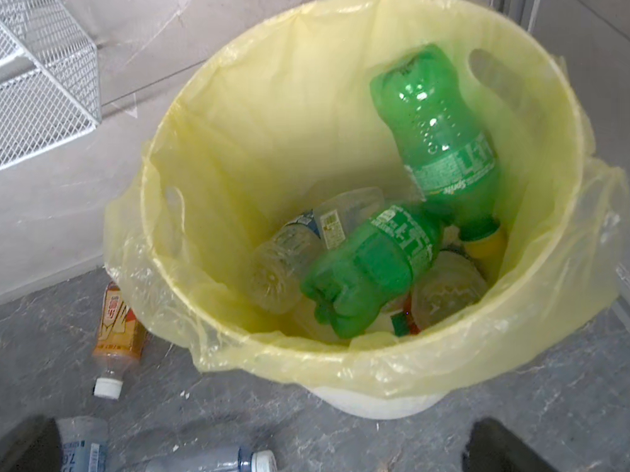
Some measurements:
**If the green bottle at (366, 274) slid steadily leftward across the picture while the white cap at (261, 459) stayed put, would their side-to-side gap shrink at first?**
yes

**Tap the white cap at (261, 459) on its left side, camera view. Does the white cap at (261, 459) end up closer or farther, relative to the green bottle at (366, 274)?**
closer

**Using top-left origin pixel coordinates, which of the white cap at (261, 459) or the green bottle at (366, 274) has the minimum vertical coordinate?**
the green bottle

